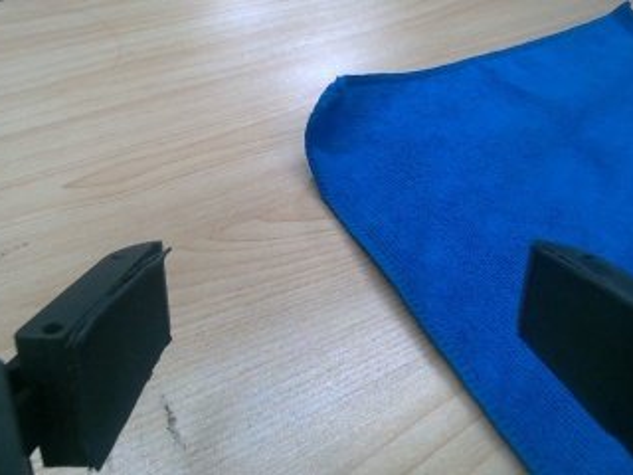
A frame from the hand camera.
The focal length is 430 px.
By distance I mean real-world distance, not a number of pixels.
Distance between the spot at pixel (299, 94) and the spot at pixel (570, 293) please
Answer:
19.5 centimeters
Distance between the spot at pixel (485, 137) and the spot at pixel (173, 76) please
Answer:
17.9 centimeters
Distance between the spot at pixel (574, 177) and the spot at pixel (574, 406) please
Answer:
12.1 centimeters
